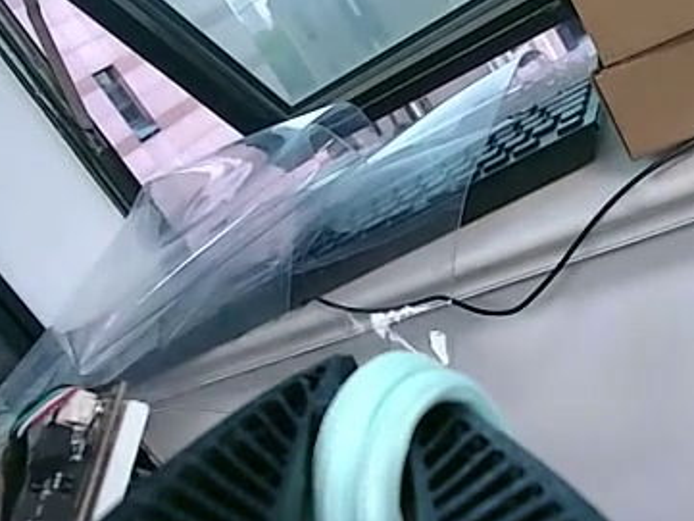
Give me the range from the camera to the spot at pixel x=162, y=493. Approximately 0.101 m
Figure out whether the keyboard near x=495, y=160 or the spot at pixel x=656, y=41 is nearer the camera. The spot at pixel x=656, y=41
Please tell me the depth of the spot at pixel x=558, y=118 as seen from the camera. Approximately 0.475 m
Now find how far the keyboard near x=495, y=160 is from the spot at pixel x=666, y=6. Approximately 0.142 m
0.05 m — is the spot at pixel x=318, y=435 closer than that to the camera? No
Depth reading at the spot at pixel x=468, y=360? Approximately 0.496 m
Which is the more distant of the spot at pixel x=666, y=6 and the spot at pixel x=479, y=489? The spot at pixel x=666, y=6
